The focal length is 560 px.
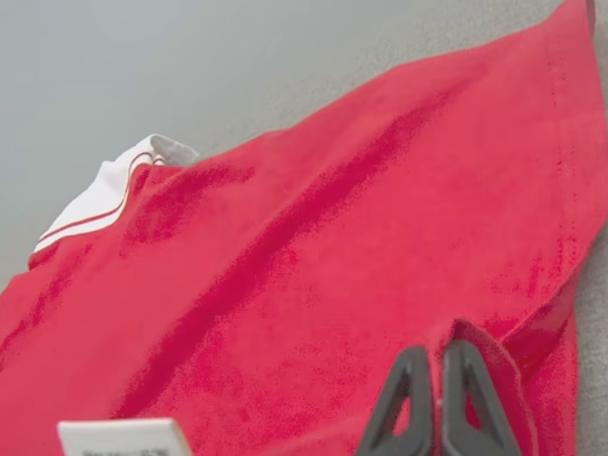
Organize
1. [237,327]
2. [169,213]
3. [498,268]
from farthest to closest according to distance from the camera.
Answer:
[169,213]
[237,327]
[498,268]

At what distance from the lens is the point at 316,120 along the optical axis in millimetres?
277

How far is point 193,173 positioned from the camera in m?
0.33

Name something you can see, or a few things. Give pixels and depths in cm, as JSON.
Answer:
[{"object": "garment", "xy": [338, 266], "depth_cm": 22.5}]

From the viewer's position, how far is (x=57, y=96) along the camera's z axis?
896 mm

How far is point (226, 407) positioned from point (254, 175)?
12.6 cm

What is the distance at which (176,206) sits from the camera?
0.34 meters

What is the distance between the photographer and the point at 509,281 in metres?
0.17

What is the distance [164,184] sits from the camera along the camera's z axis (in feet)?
1.14

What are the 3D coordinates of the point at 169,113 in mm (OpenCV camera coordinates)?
(-181, -155, 876)

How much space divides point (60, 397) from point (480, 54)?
25.6 cm

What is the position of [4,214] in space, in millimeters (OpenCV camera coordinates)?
(-500, -16, 1093)

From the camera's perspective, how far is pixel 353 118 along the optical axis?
0.27 meters

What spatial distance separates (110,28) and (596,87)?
71.9cm

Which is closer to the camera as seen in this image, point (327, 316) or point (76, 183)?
point (327, 316)

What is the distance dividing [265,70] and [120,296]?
524 mm

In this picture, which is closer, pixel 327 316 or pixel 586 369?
pixel 586 369

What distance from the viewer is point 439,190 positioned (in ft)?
0.71
